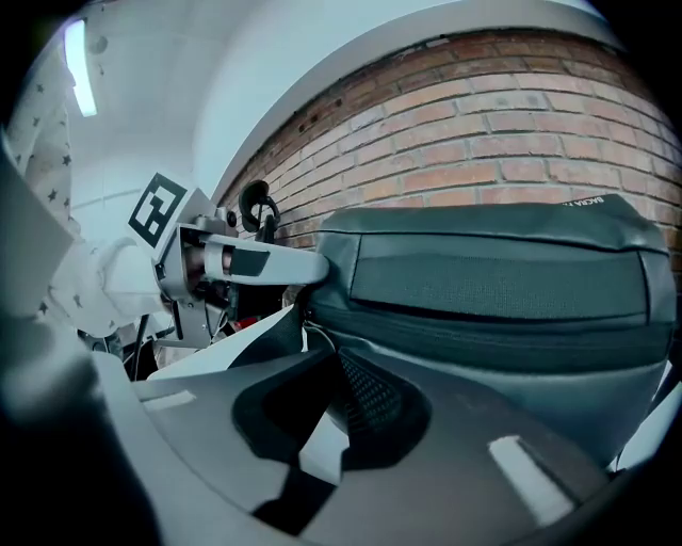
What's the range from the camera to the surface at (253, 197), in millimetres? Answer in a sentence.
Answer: Along the camera's viewing axis, the surface at (253, 197) is 509 millimetres out.
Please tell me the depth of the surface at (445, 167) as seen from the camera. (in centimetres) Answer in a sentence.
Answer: From the viewpoint of this photo, the surface at (445, 167) is 30 centimetres away.
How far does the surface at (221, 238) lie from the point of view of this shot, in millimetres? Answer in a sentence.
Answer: Relative to the camera, the surface at (221, 238) sits at a depth of 103 millimetres.
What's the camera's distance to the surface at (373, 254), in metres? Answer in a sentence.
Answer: Seen from the camera, the surface at (373, 254) lies at a depth of 0.12 metres.
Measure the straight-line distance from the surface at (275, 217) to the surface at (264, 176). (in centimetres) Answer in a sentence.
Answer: A string stretched from the surface at (275, 217) to the surface at (264, 176) would measure 34 centimetres.
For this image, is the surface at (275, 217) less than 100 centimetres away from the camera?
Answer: Yep
